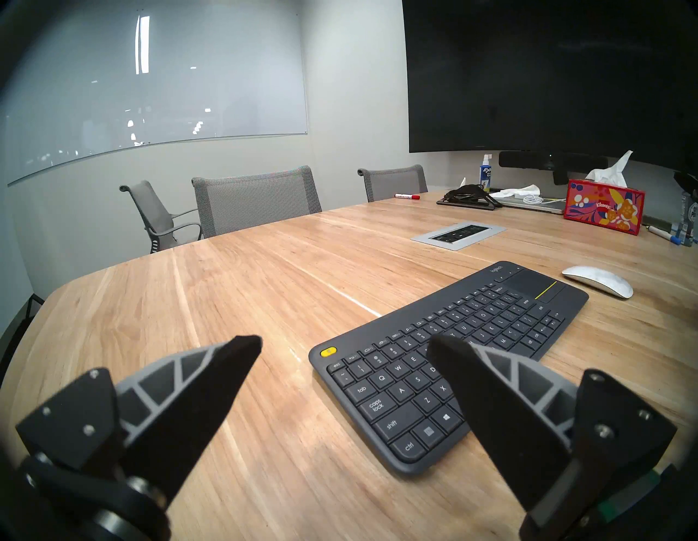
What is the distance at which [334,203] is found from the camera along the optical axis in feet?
8.738

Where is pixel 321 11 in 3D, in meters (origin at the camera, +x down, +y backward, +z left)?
(-2.294, -1.971, 0.244)

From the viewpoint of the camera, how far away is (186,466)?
2.42 inches

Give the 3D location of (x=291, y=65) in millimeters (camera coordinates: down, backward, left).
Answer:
(-1997, -2352, 558)

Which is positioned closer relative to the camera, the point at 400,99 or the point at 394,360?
the point at 394,360

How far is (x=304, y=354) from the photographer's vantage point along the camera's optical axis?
0.268 meters

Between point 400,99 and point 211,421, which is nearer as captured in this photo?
point 211,421

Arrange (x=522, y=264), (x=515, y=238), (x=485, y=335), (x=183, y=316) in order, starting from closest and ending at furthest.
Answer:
1. (x=485, y=335)
2. (x=183, y=316)
3. (x=522, y=264)
4. (x=515, y=238)

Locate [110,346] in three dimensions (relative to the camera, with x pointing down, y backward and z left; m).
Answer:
(0.099, -0.287, 0.305)

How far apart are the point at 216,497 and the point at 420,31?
1.894 m

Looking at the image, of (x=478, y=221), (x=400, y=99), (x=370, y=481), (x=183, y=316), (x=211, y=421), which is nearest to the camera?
(x=211, y=421)

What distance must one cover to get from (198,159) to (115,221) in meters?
0.878

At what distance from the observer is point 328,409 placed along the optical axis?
0.676 feet

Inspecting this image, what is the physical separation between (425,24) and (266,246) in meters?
1.527

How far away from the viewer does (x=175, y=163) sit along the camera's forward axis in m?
2.065

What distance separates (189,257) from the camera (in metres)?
0.604

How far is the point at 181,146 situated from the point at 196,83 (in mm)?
560

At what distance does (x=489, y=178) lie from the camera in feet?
3.842

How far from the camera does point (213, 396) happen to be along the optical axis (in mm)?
81

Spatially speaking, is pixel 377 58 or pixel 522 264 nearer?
pixel 522 264

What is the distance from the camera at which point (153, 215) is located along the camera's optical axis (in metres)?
1.373

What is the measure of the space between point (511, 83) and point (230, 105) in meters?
2.216

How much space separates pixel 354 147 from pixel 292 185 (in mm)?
1370
